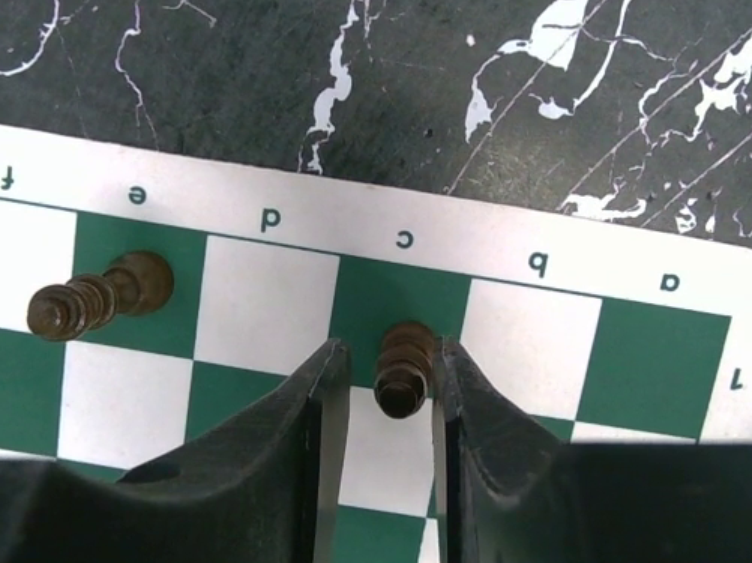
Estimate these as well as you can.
the board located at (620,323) lateral side vs the fingertips = right
the brown chessman located at (77,307) horizontal side vs hand = left
